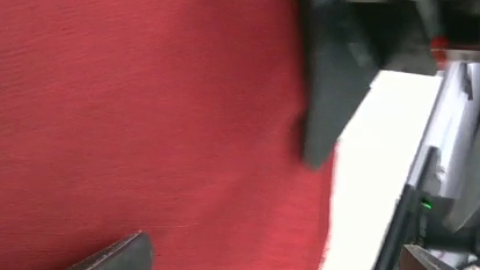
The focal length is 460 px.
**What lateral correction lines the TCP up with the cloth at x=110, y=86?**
Left 53 millimeters.

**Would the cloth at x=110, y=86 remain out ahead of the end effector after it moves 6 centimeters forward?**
No.

